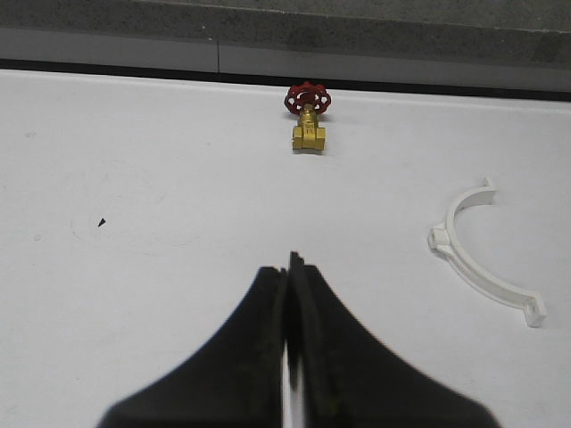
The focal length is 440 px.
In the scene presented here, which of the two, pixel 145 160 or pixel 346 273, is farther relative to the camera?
pixel 145 160

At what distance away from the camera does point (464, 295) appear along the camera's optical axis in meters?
0.363

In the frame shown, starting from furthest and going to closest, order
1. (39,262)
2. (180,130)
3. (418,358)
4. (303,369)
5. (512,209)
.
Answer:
(180,130) → (512,209) → (39,262) → (418,358) → (303,369)

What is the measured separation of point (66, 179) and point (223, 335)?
390 millimetres

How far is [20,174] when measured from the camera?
0.419 metres

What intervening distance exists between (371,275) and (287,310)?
27.0cm

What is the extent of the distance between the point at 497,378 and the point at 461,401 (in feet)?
0.994

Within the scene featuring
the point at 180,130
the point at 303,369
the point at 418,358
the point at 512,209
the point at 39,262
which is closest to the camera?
the point at 303,369

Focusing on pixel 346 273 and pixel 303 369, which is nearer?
pixel 303 369

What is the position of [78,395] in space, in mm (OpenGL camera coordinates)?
(-137, -133, -291)

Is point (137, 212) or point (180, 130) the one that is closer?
point (137, 212)

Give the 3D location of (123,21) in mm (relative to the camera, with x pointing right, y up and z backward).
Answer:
(-179, 190, -486)

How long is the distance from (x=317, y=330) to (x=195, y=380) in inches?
1.06

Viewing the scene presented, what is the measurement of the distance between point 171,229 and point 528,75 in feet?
1.514

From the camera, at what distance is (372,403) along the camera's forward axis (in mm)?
61

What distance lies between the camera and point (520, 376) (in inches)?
12.57

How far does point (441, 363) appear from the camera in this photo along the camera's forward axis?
0.323 m

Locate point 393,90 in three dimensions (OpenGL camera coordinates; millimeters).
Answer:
(137, 132, -560)

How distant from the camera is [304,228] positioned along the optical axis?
1.309 ft

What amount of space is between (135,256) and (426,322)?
242 mm

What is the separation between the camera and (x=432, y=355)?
32.6 cm

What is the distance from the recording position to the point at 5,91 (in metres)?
0.501

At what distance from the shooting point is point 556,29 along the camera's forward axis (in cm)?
48.7
